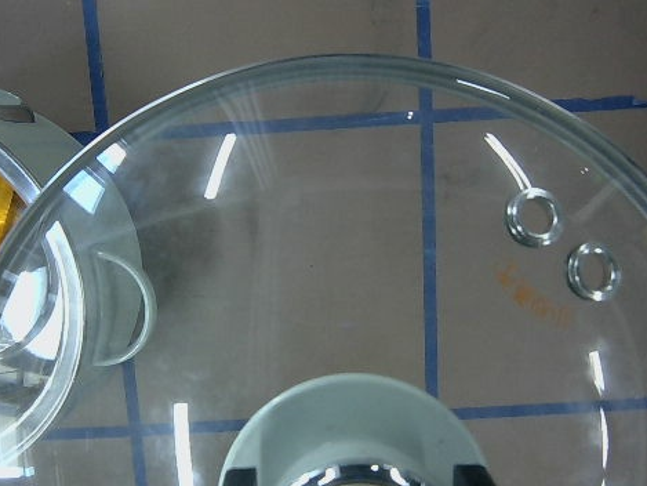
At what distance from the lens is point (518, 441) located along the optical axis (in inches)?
19.93

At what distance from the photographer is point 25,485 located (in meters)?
0.20

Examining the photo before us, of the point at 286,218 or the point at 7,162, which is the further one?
the point at 286,218

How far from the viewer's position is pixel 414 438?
0.15 meters

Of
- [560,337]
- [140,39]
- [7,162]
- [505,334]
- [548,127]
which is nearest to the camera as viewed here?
[548,127]

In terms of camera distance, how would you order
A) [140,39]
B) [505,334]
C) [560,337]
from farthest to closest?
[505,334], [140,39], [560,337]

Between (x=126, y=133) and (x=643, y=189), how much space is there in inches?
5.91

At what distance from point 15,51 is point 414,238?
32.5cm

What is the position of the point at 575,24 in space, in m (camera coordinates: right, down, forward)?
(0.183, -0.158, 0.469)

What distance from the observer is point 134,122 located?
18.3cm

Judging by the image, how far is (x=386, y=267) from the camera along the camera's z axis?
484mm

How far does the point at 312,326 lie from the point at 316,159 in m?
0.12

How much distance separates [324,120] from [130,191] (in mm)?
214

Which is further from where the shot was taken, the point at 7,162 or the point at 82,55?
the point at 82,55

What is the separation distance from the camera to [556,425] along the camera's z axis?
0.50 m

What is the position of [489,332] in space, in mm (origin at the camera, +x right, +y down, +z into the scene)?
(131, 70, 505)

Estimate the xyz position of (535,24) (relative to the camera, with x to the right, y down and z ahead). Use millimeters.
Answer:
(154, -158, 469)

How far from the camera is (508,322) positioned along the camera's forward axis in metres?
0.50

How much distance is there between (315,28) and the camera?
0.47 metres

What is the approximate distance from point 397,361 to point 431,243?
3.96 inches

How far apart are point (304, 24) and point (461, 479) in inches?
15.33

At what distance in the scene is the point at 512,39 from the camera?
18.52 inches
